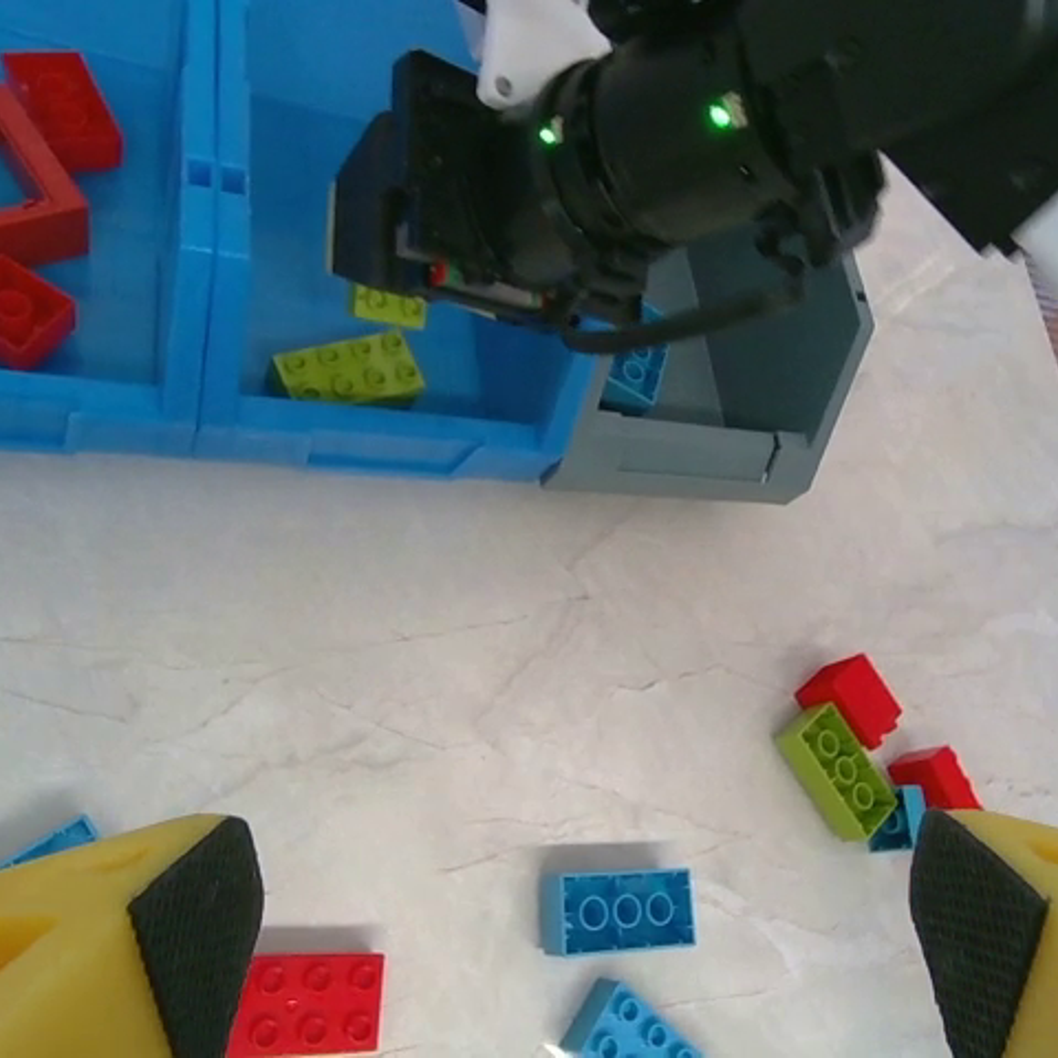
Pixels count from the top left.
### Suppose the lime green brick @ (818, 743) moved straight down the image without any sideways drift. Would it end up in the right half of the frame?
Yes.

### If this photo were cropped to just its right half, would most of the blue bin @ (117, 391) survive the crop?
No.

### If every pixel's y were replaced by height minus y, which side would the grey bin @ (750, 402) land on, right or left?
Right.

